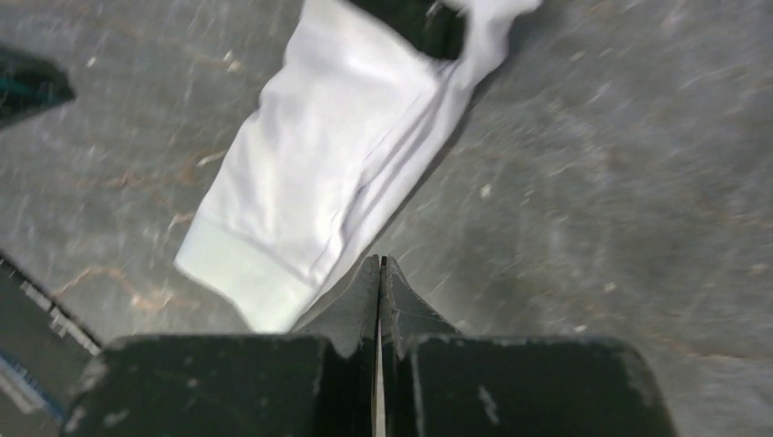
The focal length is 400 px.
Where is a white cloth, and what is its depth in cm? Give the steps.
Pixel: (339, 141)
Edge pixels: (273, 78), (417, 179)
Size in the image = √((417 − 273)² + (179 − 78)²) = 176 px
Real size ≈ 9.2 cm
Distance from the camera = focal length × real size ÷ size in the image = 400 × 9.2 ÷ 176 = 20.9 cm
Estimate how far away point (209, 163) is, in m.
0.24
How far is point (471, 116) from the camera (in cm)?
19.6
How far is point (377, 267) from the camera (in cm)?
13.1
